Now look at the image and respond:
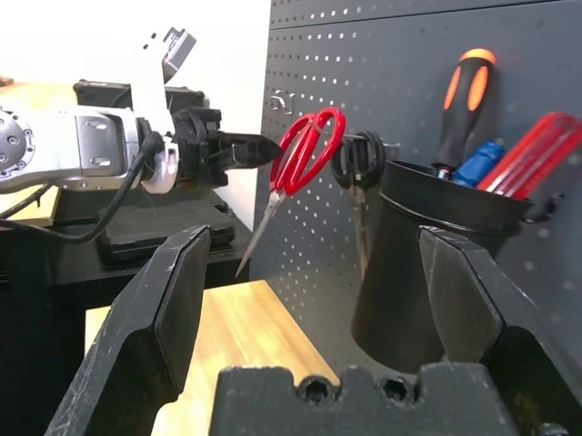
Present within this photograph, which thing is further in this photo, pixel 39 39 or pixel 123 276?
pixel 39 39

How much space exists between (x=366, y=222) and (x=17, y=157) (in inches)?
11.23

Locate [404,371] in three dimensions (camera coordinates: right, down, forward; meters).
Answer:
(0.071, 0.095, 0.220)

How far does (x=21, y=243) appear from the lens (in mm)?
566

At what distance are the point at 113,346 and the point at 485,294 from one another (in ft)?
0.273

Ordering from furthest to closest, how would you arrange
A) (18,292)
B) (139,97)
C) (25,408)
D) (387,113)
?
(25,408), (18,292), (387,113), (139,97)

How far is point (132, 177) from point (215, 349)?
307 mm

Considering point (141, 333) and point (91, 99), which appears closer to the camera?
point (141, 333)

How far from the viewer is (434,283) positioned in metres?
0.113

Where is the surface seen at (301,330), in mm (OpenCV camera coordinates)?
(20, 171, 542)

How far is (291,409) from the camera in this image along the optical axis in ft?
0.175

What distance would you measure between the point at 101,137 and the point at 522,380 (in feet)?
0.892

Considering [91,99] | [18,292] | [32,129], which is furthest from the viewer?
[91,99]

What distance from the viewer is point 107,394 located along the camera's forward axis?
6.6cm

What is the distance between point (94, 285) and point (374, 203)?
68.4 centimetres

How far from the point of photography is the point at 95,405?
62mm

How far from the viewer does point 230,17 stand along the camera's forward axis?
3.355ft

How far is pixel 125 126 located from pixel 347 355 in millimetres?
351

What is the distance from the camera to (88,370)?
6.9 cm

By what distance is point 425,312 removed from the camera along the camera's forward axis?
0.205 m

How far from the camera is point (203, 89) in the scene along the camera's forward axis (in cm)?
135.5

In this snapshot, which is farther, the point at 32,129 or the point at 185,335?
the point at 32,129

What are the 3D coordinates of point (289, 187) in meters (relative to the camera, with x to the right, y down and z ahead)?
(0.002, -0.026, 0.325)
